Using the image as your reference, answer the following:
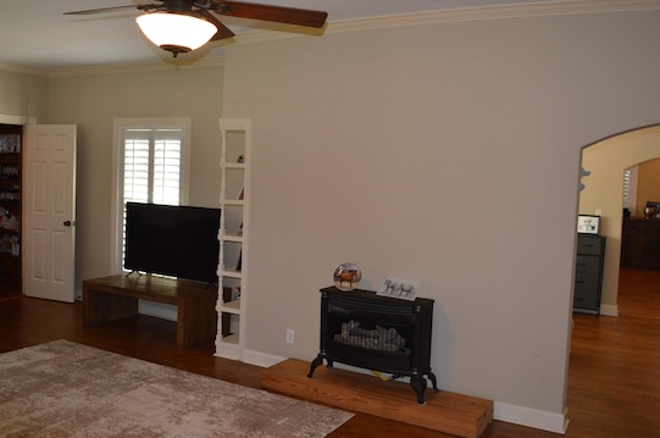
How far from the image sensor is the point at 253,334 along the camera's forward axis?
5149 millimetres

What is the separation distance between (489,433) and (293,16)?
2.86 metres

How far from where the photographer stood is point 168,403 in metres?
4.11

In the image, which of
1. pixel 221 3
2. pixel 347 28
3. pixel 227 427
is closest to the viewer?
pixel 221 3

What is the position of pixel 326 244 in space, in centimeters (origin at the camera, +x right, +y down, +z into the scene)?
(-3, 21, 475)

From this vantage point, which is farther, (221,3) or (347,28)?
(347,28)

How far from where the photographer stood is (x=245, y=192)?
5.12 m

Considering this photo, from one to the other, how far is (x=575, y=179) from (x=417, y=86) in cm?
128

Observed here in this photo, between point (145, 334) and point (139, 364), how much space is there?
100 cm

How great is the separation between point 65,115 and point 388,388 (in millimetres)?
5464

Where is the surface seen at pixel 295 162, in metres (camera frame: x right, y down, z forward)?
(-0.28, -0.46, 4.86)

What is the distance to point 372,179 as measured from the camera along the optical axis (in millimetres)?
4527

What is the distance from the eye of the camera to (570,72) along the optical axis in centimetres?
385

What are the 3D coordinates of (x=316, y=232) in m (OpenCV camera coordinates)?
(-0.11, 0.11, 4.79)

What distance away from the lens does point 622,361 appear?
5.58 metres

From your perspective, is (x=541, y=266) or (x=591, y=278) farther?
(x=591, y=278)

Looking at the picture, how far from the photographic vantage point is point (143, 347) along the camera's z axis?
17.9 ft

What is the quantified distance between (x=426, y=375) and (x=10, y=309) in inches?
195

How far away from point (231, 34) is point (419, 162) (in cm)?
180

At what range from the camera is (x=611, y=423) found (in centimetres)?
411

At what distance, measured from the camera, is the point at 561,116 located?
388 cm

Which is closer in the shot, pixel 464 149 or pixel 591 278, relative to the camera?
pixel 464 149

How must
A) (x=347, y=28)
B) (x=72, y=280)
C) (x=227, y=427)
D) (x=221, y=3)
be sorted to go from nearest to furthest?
(x=221, y=3), (x=227, y=427), (x=347, y=28), (x=72, y=280)
